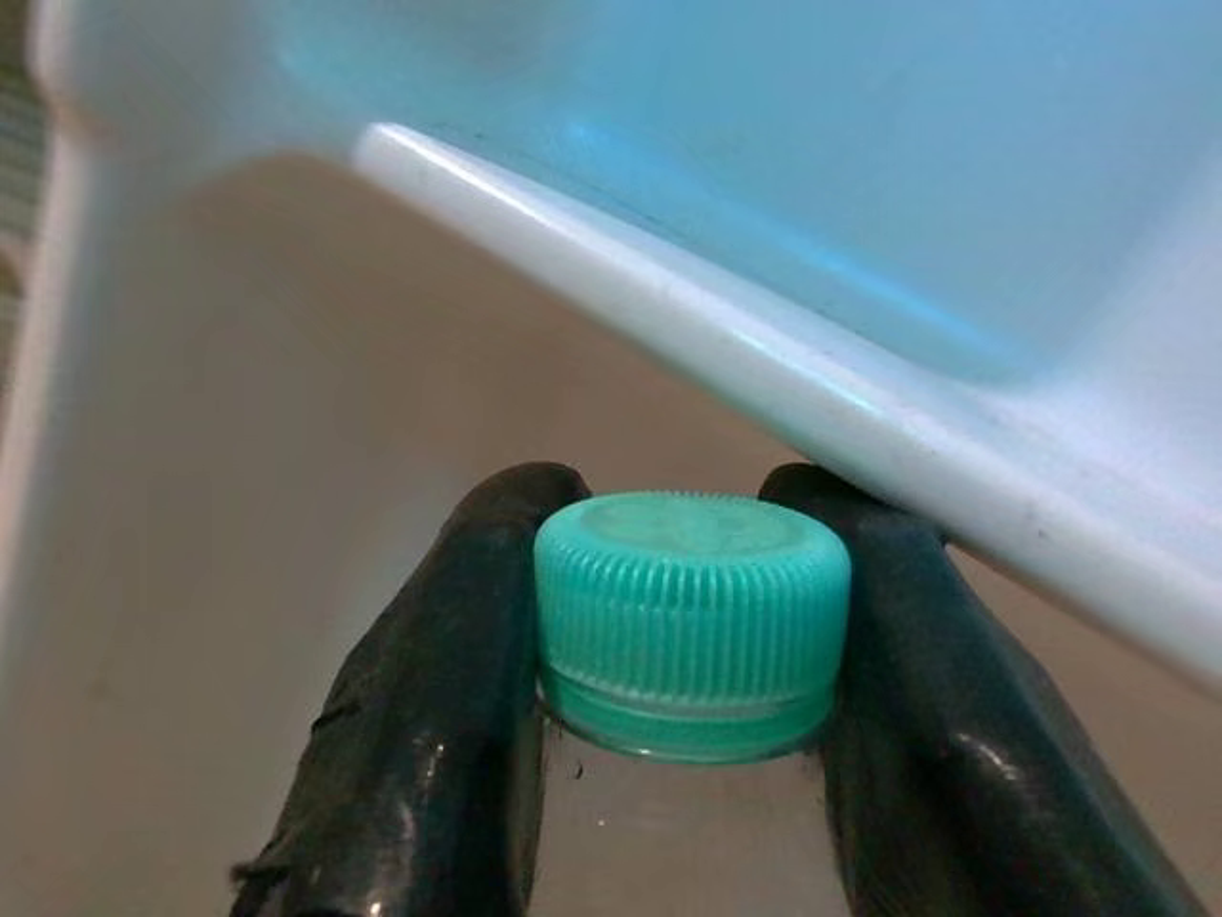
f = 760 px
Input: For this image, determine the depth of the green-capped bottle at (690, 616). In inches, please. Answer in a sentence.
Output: Along the camera's viewing axis, the green-capped bottle at (690, 616) is 2.5 inches out.
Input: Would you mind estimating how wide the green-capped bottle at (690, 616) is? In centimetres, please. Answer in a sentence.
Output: A gripper closing on the green-capped bottle at (690, 616) needs an opening of about 2.7 centimetres.
